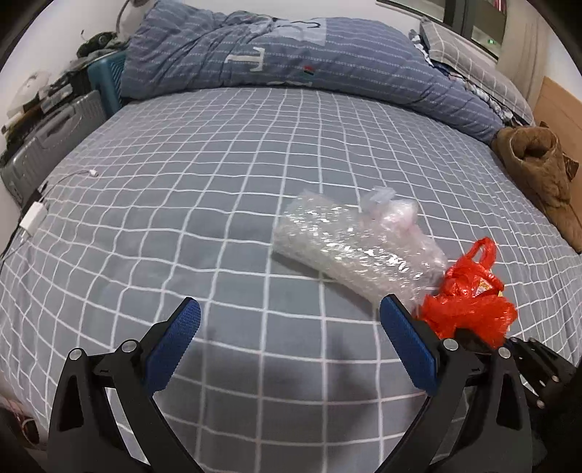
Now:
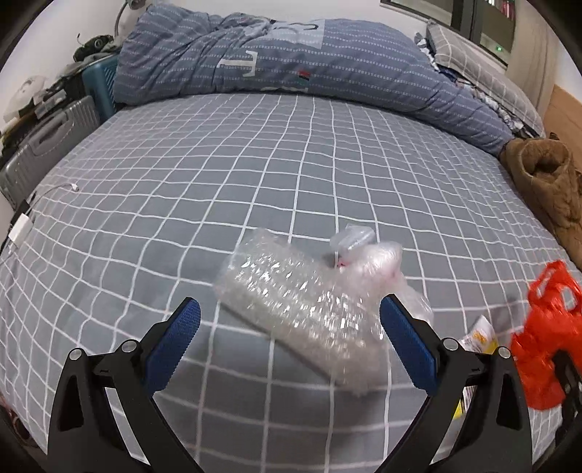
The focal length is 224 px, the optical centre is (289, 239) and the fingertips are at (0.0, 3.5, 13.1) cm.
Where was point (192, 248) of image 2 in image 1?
[236, 213]
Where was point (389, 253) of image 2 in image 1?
[409, 206]
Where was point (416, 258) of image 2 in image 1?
[424, 221]
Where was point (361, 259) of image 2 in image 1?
[388, 210]
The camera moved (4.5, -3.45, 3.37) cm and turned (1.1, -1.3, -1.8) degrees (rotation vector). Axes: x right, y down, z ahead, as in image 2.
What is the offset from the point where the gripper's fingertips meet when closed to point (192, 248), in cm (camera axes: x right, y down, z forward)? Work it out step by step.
Match in image 1: (236, 213)
Lens distortion: too large to triangulate
Depth: about 21.0 cm
Right of the camera: about -9.7 cm
Down from the camera: about 0.9 cm
Offset = (right, down, depth) - fingertips = (-9.7, 0.9, 21.0) - (0.0, 3.5, 13.1) = (-9.7, -2.6, 7.9) cm
Is that point where the fingertips would close? no
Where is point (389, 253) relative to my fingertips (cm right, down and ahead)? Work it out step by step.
Match in image 1: (409, 206)
Lens distortion: too large to triangulate
Depth: about 15.5 cm
Right of the camera: about 7.5 cm
Down from the camera: about 1.1 cm
Offset = (right, down, depth) - fingertips = (7.5, 1.1, 15.5) - (0.0, 3.5, 13.1) = (7.5, -2.4, 2.4) cm
Is that point where the fingertips would close? no
